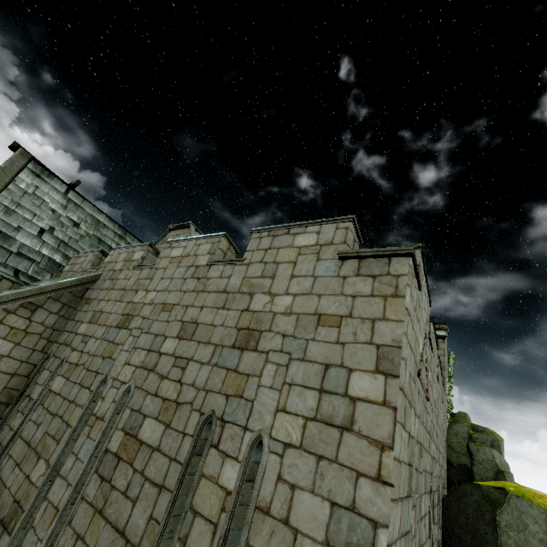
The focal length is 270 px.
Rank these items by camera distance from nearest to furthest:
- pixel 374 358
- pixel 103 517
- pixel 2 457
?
1. pixel 374 358
2. pixel 103 517
3. pixel 2 457

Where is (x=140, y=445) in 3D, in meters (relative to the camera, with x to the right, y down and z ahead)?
(-2.21, 2.86, 4.54)

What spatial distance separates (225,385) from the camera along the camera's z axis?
4.39m

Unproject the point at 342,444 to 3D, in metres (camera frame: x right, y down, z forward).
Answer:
(0.80, 1.98, 3.17)

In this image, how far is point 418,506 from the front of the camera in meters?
4.33

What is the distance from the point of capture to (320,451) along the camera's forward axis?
3242 millimetres

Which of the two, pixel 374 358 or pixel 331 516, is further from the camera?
pixel 374 358

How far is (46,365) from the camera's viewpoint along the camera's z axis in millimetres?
7531

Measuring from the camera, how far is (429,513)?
5801mm

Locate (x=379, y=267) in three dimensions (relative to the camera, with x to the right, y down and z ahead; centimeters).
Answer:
(164, -10, 420)

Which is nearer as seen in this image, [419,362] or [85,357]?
[419,362]

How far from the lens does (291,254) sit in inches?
208

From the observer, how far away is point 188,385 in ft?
15.6

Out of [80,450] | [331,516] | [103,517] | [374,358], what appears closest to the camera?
[331,516]

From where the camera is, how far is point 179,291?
6.39 m

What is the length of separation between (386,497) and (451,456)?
49.4 feet

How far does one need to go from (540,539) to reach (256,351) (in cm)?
1049

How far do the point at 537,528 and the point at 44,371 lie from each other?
14535mm

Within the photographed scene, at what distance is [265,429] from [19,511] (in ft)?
17.3

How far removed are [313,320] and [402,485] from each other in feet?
7.31

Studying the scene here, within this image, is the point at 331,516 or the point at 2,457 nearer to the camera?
the point at 331,516

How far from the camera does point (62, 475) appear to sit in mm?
5020

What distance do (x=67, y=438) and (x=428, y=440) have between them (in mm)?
7525
